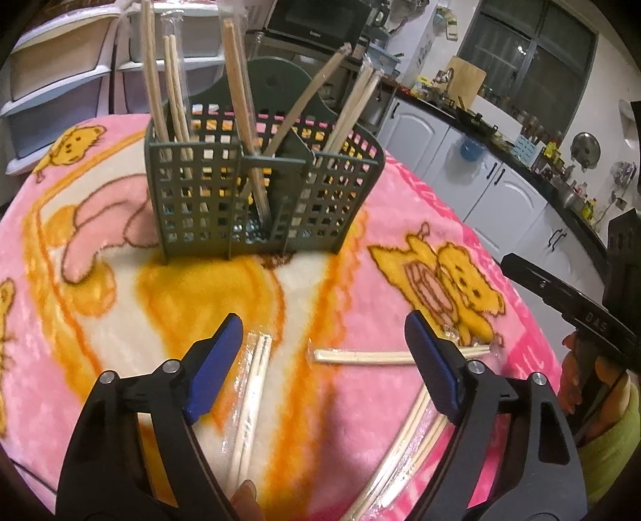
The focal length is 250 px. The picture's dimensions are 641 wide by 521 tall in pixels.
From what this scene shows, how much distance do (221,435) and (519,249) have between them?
1850 millimetres

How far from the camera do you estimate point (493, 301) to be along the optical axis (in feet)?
0.954

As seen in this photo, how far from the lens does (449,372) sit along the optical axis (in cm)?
7.1

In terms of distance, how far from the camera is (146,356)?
0.127 meters

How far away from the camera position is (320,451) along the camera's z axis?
0.402 feet

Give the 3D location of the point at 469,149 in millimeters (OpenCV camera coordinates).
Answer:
(908, -643, 1199)

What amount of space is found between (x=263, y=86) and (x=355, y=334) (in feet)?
0.734

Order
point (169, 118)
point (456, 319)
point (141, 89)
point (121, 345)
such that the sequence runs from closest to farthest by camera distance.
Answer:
1. point (121, 345)
2. point (169, 118)
3. point (456, 319)
4. point (141, 89)

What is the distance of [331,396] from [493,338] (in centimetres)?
22.3

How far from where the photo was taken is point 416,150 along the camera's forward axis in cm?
148.8

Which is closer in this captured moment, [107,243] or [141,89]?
[107,243]

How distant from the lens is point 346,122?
8.20 inches

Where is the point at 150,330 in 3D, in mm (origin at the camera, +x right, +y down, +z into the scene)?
(-122, 54, 141)

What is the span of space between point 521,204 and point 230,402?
1.752m

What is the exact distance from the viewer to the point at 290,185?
0.592 feet

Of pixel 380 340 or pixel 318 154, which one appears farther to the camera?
pixel 380 340

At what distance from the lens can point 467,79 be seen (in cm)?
134.2
